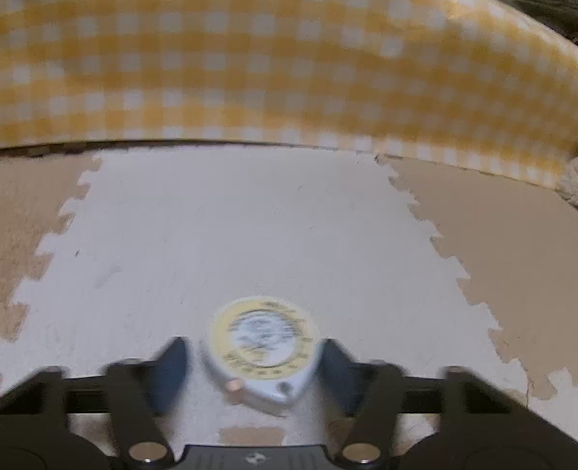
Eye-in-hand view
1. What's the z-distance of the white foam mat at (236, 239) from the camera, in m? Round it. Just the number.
0.23
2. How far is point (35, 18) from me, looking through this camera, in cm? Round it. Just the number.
22
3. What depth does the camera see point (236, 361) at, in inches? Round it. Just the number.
6
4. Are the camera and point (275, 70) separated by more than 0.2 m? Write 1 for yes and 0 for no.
1
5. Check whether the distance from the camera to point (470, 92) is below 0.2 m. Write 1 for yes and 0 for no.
0
